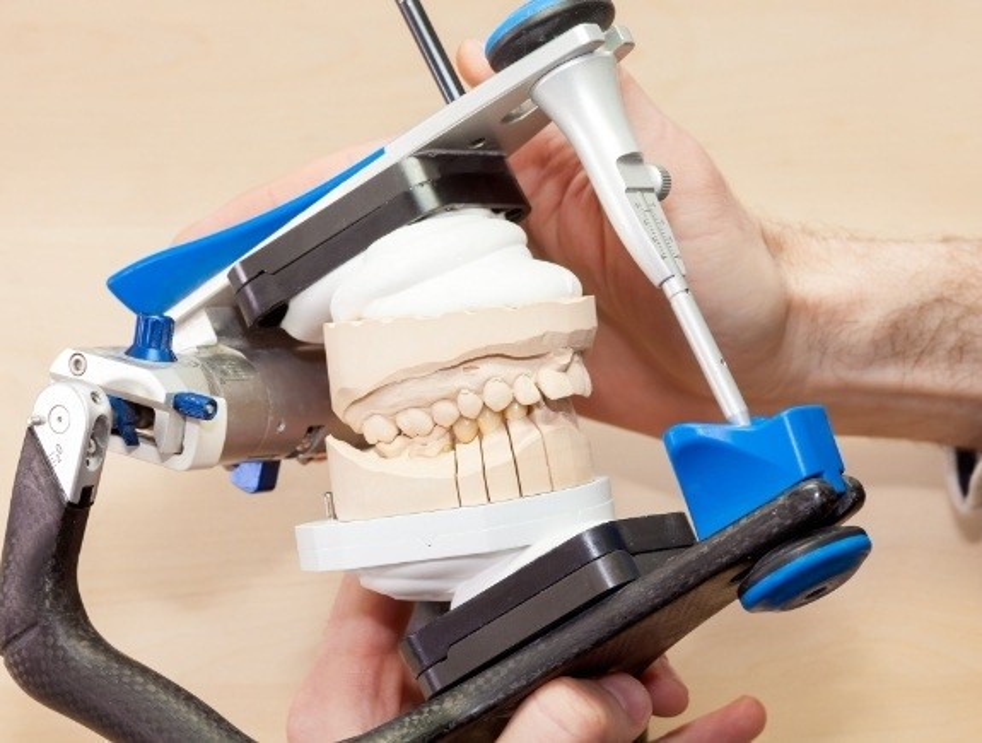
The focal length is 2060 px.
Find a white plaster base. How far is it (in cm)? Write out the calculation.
Pixel: (453, 542)
Opposite edges: (303, 566), (610, 514)
Apparent size = √((610 − 303)² + (566 − 514)²) = 311 px
Actual size ≈ 7.6 cm
Distance from the camera = focal length × actual size ÷ apparent size = 2060 × 7.6 ÷ 311 = 50.3 cm
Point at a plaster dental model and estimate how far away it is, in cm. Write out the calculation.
Pixel: (458, 393)
Opposite edges: (444, 216), (475, 591)
Apparent size = √((475 − 444)² + (591 − 216)²) = 376 px
Actual size ≈ 9.2 cm
Distance from the camera = focal length × actual size ÷ apparent size = 2060 × 9.2 ÷ 376 = 50.4 cm
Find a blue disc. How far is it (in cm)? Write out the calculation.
Pixel: (805, 571)
Opposite edges: (740, 602), (868, 538)
Apparent size = √((868 − 740)² + (602 − 538)²) = 143 px
Actual size ≈ 3.2 cm
Distance from the camera = focal length × actual size ÷ apparent size = 2060 × 3.2 ÷ 143 = 46.1 cm
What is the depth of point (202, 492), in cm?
69.0
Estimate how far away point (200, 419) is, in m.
0.512
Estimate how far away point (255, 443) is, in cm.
53.6
